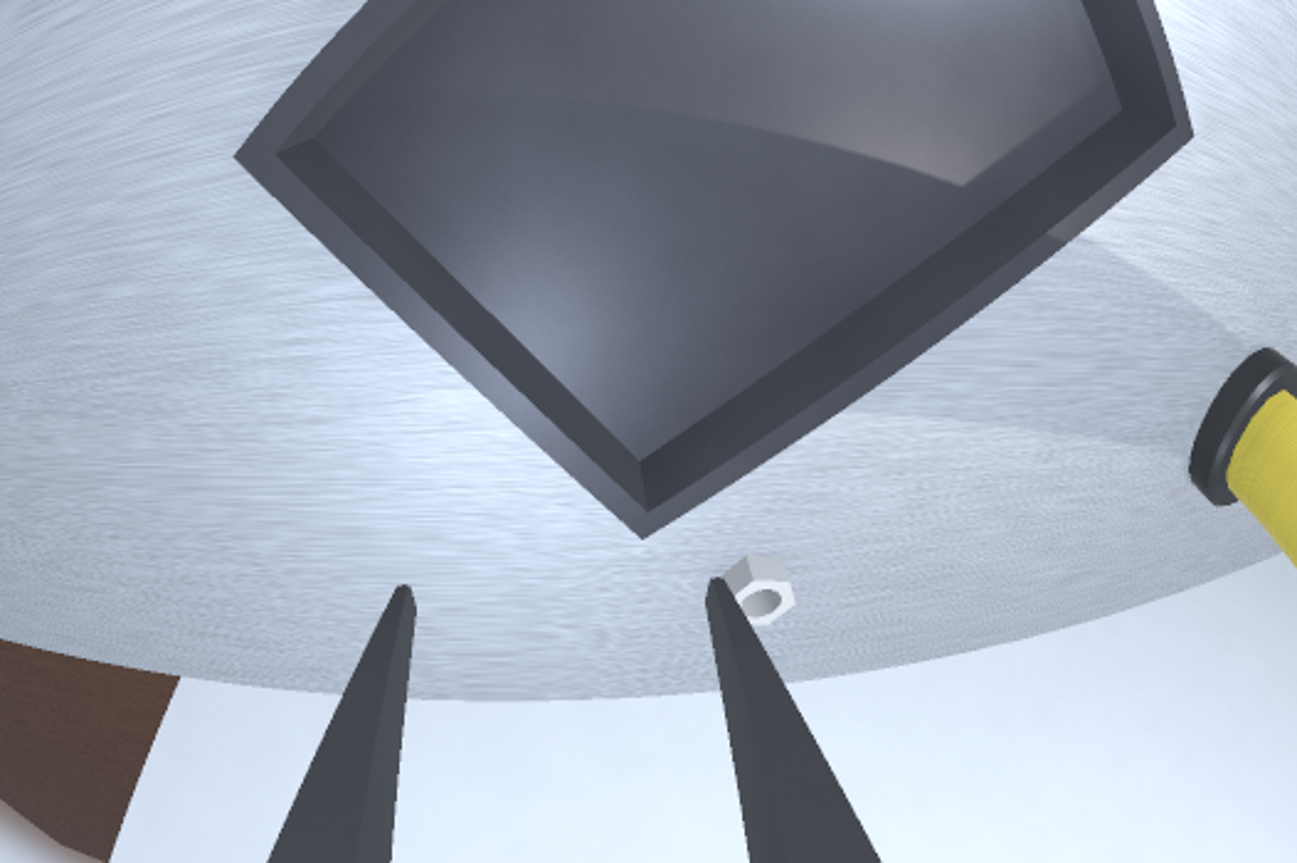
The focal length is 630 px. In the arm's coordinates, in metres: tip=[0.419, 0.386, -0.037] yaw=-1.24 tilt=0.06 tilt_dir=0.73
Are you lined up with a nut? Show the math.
Nut: pixel (755, 578)
Spot straight below the gripper: (561, 455)
Error right in the image ≈ 0.071 m
Error up in the image ≈ -0.069 m
Image right, in the arm's axes = (cos(yaw), sin(yaw)) = (cos(-1.24), sin(-1.24)) = (0.325, -0.946)
Image up, in the arm's axes = (-sin(yaw), cos(yaw)) = (0.946, 0.325)
Move = error right * image right + error up * image up = 0.071 * (0.325, -0.946) + (-0.069) * (0.946, 0.325) = (-0.042, -0.090) m
Goal = tip + move = (0.419, 0.386) + (-0.042, -0.090) = (0.377, 0.296) m
Length of the move = sqrt((-0.042)^2 + (-0.090)^2) = 0.099 m
Lined up (within 0.02 m)? 0.099 >= 0.02, so no
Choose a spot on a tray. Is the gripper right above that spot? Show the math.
Tray: pixel (711, 188)
Spot straight below the gripper: (561, 455)
Error right in the image ≈ 0.039 m
Error up in the image ≈ 0.068 m
Image right, in the arm's axes = (cos(yaw), sin(yaw)) = (cos(-1.24), sin(-1.24)) = (0.325, -0.946)
Image up, in the arm's axes = (-sin(yaw), cos(yaw)) = (0.946, 0.325)
Move = error right * image right + error up * image up = 0.039 * (0.325, -0.946) + 0.068 * (0.946, 0.325) = (0.077, -0.015) m
Goal = tip + move = (0.419, 0.386) + (0.077, -0.015) = (0.496, 0.371) m
Length of the move = sqrt(0.077^2 + (-0.015)^2) = 0.078 m
Lined up (within 0.02 m)? 0.078 >= 0.02, so no
